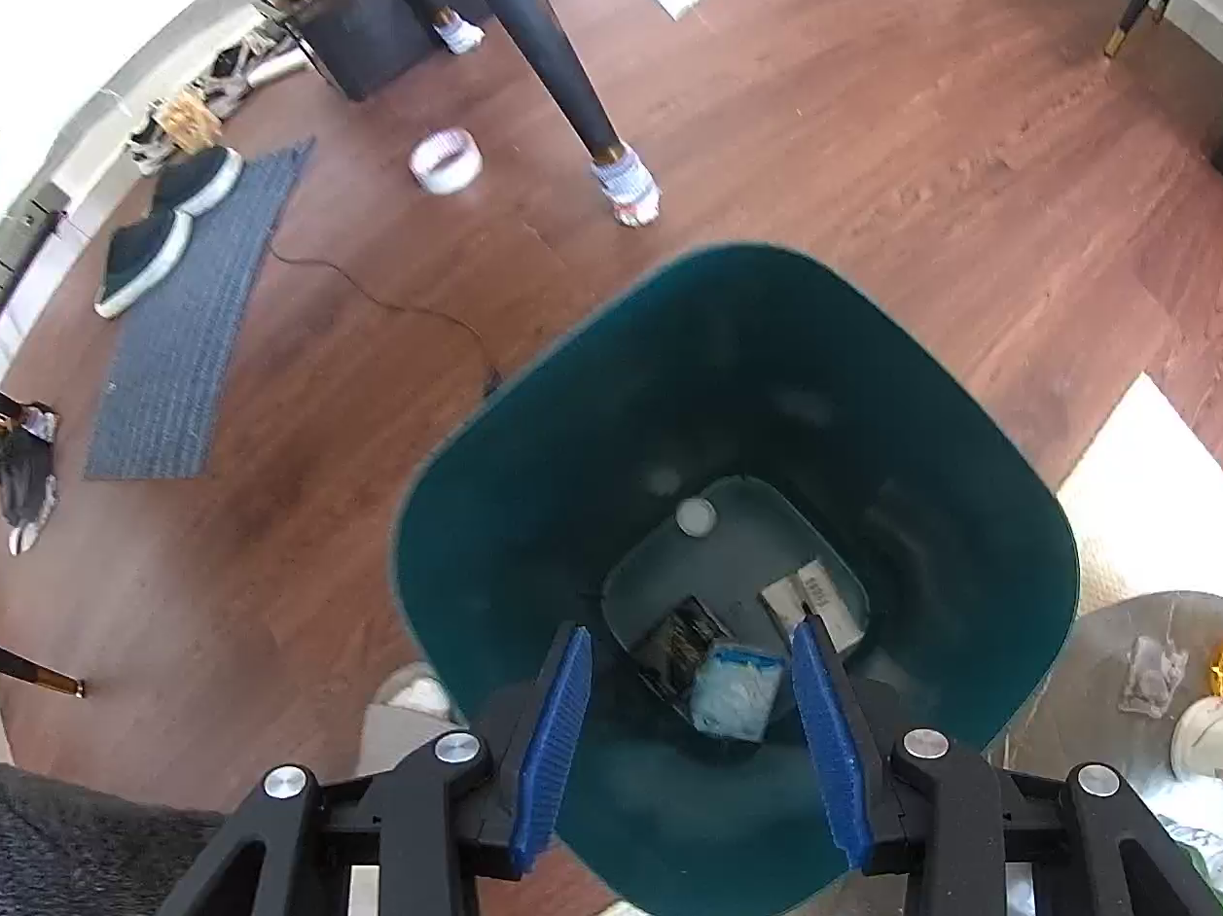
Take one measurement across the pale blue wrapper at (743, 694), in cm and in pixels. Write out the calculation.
Real size ~ 6.3 cm
Edges: (692, 679), (774, 704)
Apparent size = sqrt((774 - 692)**2 + (704 - 679)**2) = 86 px
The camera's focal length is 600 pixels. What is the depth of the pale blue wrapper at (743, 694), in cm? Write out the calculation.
Distance = focal length * real size / apparent size = 600 * 6.3 / 86 = 44.0 cm
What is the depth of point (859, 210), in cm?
56.0
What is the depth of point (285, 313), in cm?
59.9
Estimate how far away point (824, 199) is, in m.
0.567
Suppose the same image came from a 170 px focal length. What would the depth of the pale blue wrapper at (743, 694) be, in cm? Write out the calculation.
Distance = focal length * real size / apparent size = 170 * 6.3 / 86 = 12.5 cm
